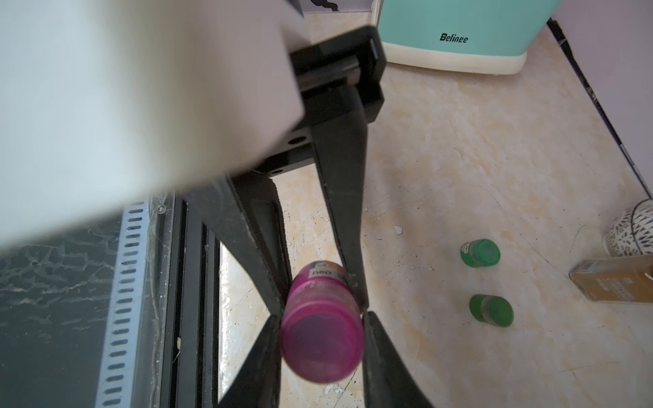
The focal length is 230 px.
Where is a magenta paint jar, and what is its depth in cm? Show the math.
Pixel: (323, 340)
Edges: (282, 321), (361, 321)
Size in the image = 361 − 282 = 79 px
Physical size ≈ 3.0 cm
Depth = focal length × physical size / size in the image = 230 × 3.0 / 79 = 8.7 cm
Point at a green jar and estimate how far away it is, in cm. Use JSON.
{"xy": [479, 252], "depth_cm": 30.2}
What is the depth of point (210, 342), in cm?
28.3
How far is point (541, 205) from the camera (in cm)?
36.8
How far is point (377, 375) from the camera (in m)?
0.070
